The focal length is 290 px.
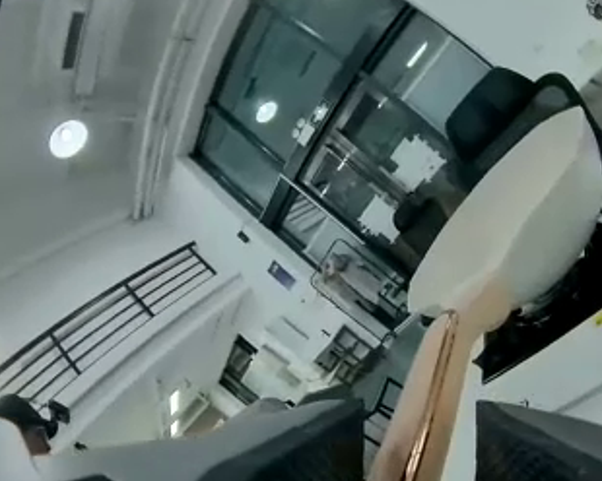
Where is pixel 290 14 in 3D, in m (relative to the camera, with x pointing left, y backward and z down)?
(0.326, -3.273, -2.727)

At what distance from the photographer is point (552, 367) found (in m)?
0.17

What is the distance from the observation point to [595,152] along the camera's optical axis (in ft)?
0.51

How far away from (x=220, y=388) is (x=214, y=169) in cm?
440.9

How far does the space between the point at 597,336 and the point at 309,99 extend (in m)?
3.83

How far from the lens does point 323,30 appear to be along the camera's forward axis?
310.0cm

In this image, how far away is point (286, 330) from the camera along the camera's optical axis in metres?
4.66

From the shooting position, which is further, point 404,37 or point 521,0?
point 404,37

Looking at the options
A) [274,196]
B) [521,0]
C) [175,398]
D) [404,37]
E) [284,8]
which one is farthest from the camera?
[175,398]

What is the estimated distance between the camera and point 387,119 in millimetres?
3016

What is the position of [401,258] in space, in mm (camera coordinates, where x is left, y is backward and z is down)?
(-1241, -3571, 232)

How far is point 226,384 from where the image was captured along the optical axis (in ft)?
20.28

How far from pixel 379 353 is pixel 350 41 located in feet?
13.02

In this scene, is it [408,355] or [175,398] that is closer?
[408,355]

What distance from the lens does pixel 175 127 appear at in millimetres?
4506

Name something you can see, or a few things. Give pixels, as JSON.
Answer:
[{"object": "handle", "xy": [404, 476]}]

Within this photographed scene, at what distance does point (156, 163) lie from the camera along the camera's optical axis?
187.12 inches

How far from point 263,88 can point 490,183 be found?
13.423ft
